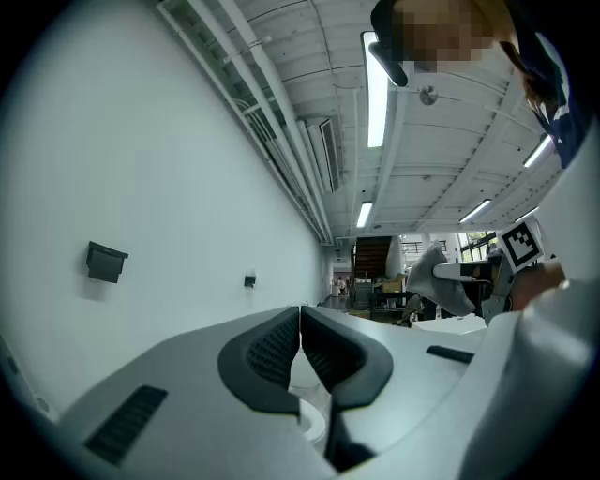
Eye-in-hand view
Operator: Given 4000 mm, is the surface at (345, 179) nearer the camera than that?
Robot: Yes.
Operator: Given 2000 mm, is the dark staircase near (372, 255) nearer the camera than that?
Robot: No.
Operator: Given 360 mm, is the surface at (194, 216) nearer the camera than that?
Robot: No.
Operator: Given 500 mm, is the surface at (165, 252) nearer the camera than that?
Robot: No.
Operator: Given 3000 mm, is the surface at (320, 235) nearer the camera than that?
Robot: No.
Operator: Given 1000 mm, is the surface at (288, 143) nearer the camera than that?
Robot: No.
